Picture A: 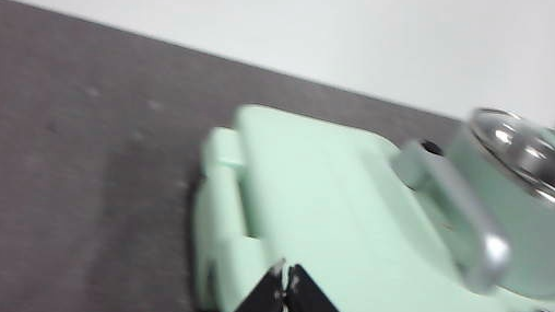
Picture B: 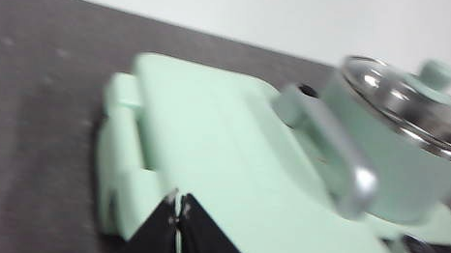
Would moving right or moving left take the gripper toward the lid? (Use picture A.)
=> right
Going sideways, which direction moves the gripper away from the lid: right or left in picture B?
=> left
